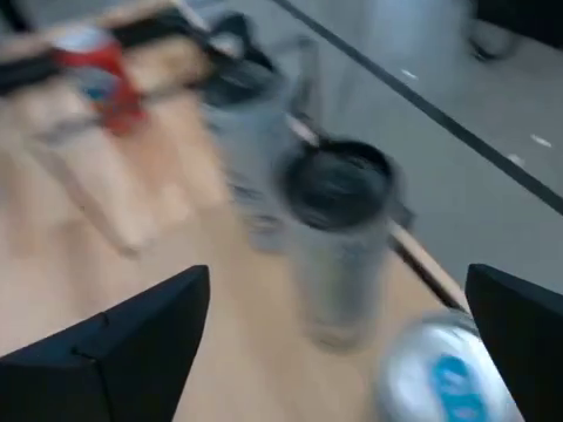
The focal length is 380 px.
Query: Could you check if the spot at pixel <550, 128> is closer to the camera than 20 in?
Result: no
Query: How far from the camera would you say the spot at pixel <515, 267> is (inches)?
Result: 46.5 in
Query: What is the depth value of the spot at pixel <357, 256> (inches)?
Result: 6.4 in
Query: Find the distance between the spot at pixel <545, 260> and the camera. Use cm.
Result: 117.8 cm
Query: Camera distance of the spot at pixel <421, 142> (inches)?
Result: 61.4 in
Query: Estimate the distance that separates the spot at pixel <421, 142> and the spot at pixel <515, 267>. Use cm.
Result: 63.1 cm
